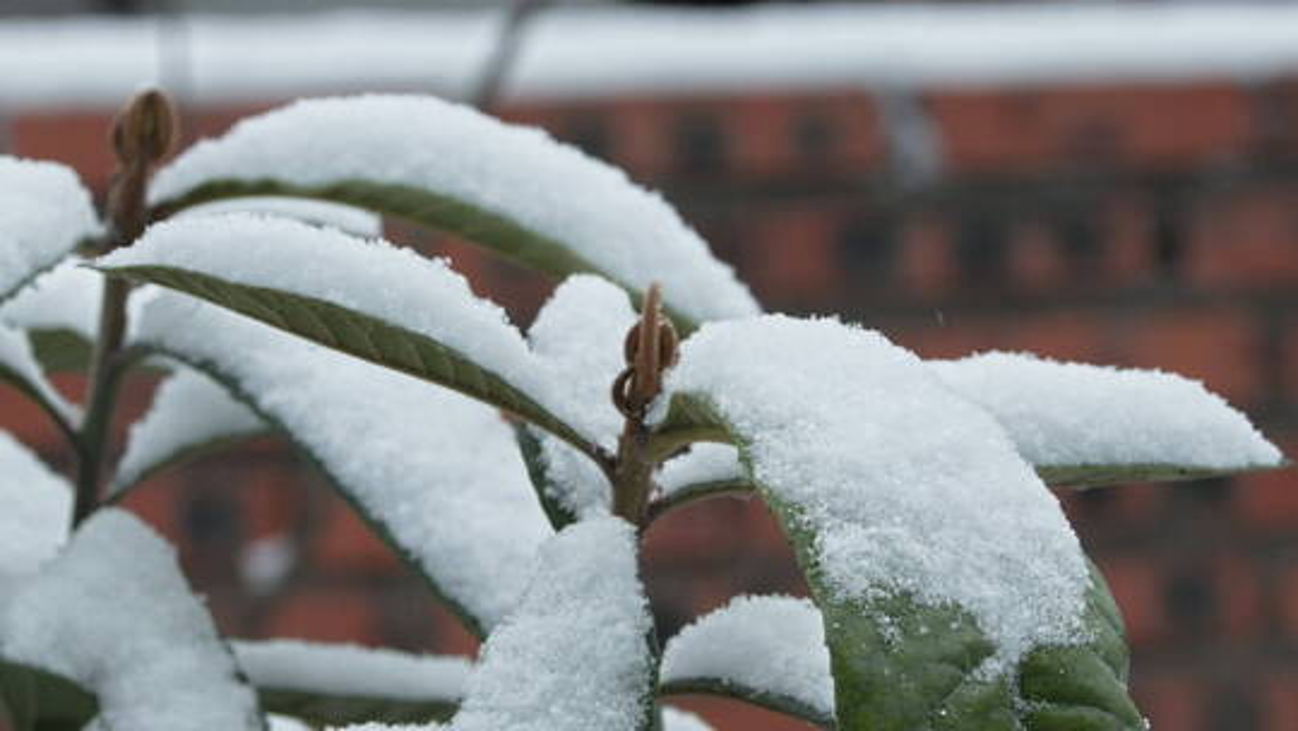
1. Can u tell how long the red brick at pixel (1092, 126) is
Roughly is fine. Answer in a sentence.
I'd put the red brick at pixel (1092, 126) at 0.23 m.
2. How far back from the lens is the green leaf at pixel (1056, 477)? Roughly is fine. Tell me briefly.
Close to 0.74 m.
